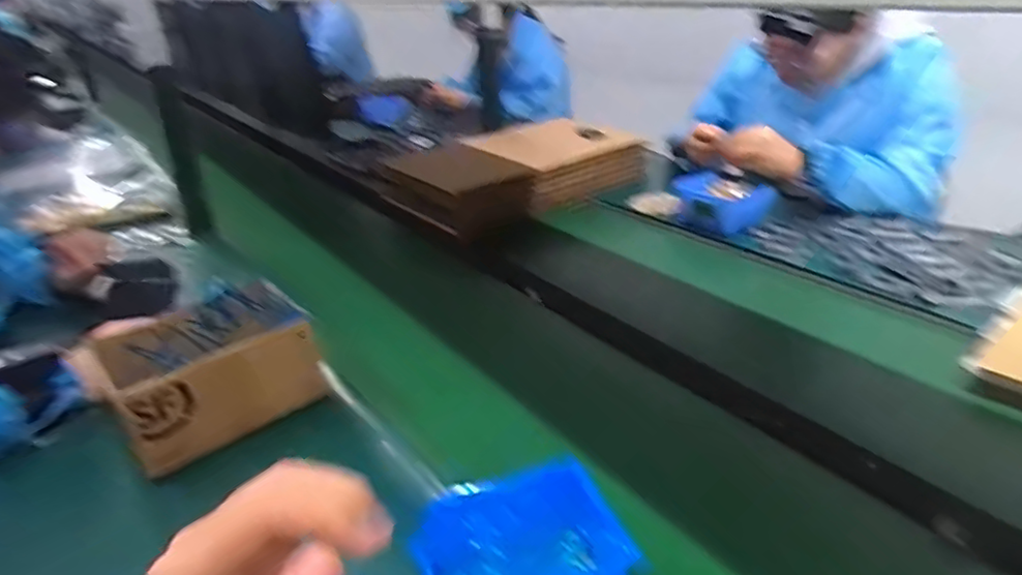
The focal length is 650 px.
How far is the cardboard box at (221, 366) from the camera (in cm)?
71.8
